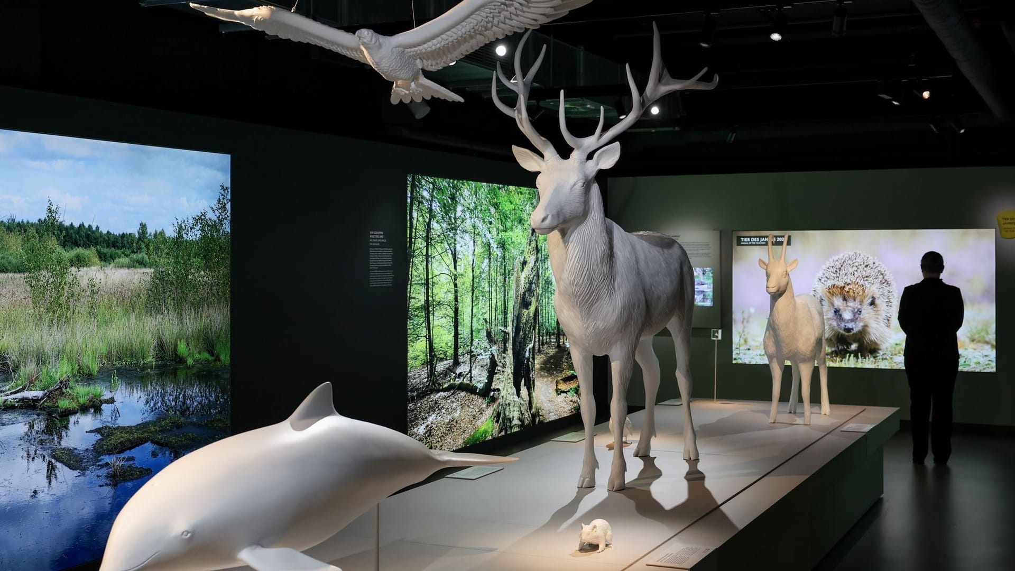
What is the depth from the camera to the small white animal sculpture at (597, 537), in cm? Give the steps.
Edges: (579, 536), (612, 536)
True size across the line of sight ≈ 12.0 cm
Size in pixels = 612 - 579 = 33 px
Focal length ≈ 910 px
Distance = focal length × true size / size in pixels = 910 × 12.0 / 33 = 330.9 cm
